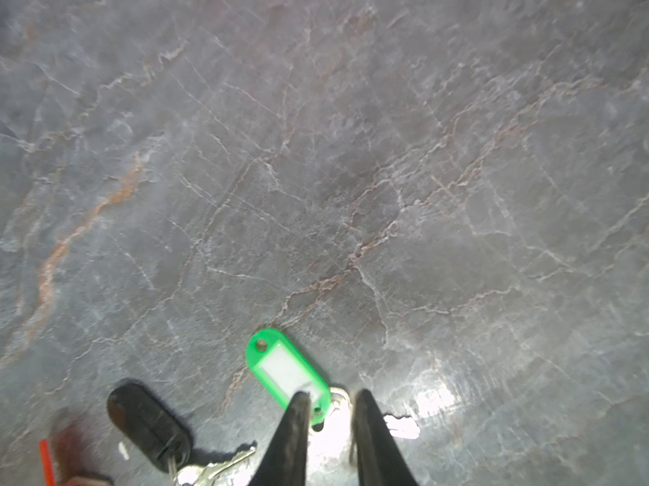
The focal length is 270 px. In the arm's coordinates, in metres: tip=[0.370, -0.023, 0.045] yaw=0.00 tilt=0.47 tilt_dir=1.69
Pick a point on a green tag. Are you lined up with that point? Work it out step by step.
Green tag: at (279, 367)
Spot straight below the gripper: (338, 354)
Offset right in the picture: about -0.028 m
Offset up in the picture: about -0.005 m
Picture right, in the arm's axes = (cos(yaw), sin(yaw)) = (cos(0.00), sin(0.00)) = (1.000, 0.000)
Picture up, in the arm's axes = (-sin(yaw), cos(yaw)) = (0.000, 1.000)
Move = offset right * picture right + offset up * picture up = -0.028 * (1.000, 0.000) + (-0.005) * (0.000, 1.000) = (-0.028, -0.005) m
Goal = tip + move = (0.370, -0.023) + (-0.028, -0.005) = (0.342, -0.028) m
Length of the move = sqrt((-0.028)^2 + (-0.005)^2) = 0.028 m
Lined up (within 0.02 m)? 0.028 >= 0.02, so no
